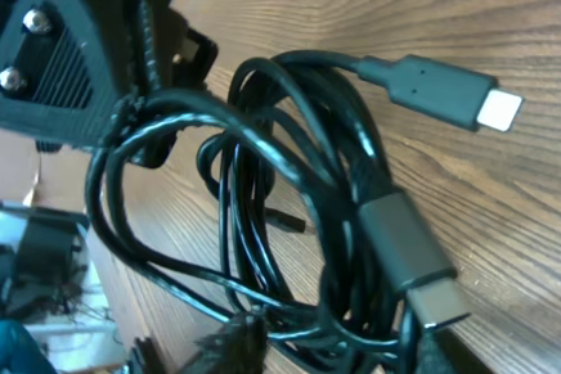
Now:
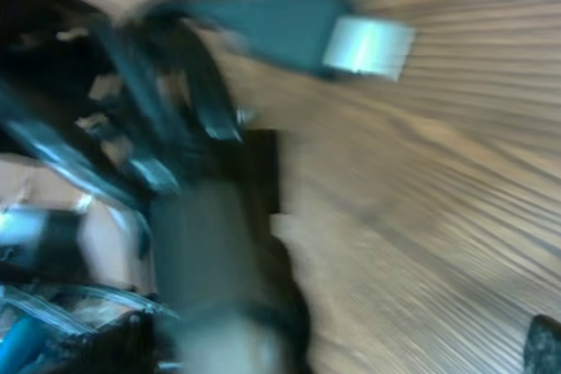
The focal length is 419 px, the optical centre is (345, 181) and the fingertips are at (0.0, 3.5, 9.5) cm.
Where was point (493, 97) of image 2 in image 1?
[518, 144]
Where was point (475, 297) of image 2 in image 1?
[491, 319]
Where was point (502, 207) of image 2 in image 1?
[522, 241]
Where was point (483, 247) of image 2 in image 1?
[502, 276]
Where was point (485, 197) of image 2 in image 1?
[507, 231]
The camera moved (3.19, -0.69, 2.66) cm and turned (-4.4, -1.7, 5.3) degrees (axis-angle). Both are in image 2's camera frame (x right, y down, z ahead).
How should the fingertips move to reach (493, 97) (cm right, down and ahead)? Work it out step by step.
In image 1: (518, 144)
Lens distortion: small
Without the rotation = (518, 144) rotated by (4.4, 1.7, -5.3) degrees = (529, 94)
Parallax in x = 529 - 493 = 36 px
Pixels from centre = 529 - 345 = 184 px
Depth = (focal length * move right - pixels from centre * move ahead) / parallax = (419 * 3.19 - 184 * 2.66) / 36 = (1336.61 - 489.44) / 36 = 847.17 / 36 = 23.5 cm
Right of the camera = (x - centre x) * depth / focal length = (493 - 345) * 23.5 / 419 = 8.3 cm
Down from the camera = (y - centre y) * depth / focal length = (97 - 181) * 23.5 / 419 = -4.7 cm
Offset = (right, down, depth) - fingertips = (8.3, -4.7, 23.5) - (0.0, 3.5, 9.5) = (8.3, -8.2, 14.0) cm
Between the fingers? no
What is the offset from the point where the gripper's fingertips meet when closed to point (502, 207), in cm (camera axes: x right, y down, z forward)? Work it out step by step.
In image 1: (522, 241)
Lens distortion: small
Without the rotation = (522, 241) rotated by (4.4, 1.7, -5.3) degrees = (539, 192)
Parallax in x = 539 - 502 = 37 px
Pixels from centre = 539 - 345 = 194 px
Depth = (focal length * move right - pixels from centre * move ahead) / parallax = (419 * 3.19 - 194 * 2.66) / 37 = (1336.61 - 516.04) / 37 = 820.57 / 37 = 22.2 cm
Right of the camera = (x - centre x) * depth / focal length = (502 - 345) * 22.2 / 419 = 8.3 cm
Down from the camera = (y - centre y) * depth / focal length = (207 - 181) * 22.2 / 419 = 1.4 cm
Offset = (right, down, depth) - fingertips = (8.3, 1.4, 22.2) - (0.0, 3.5, 9.5) = (8.3, -2.1, 12.7) cm
Between the fingers? no
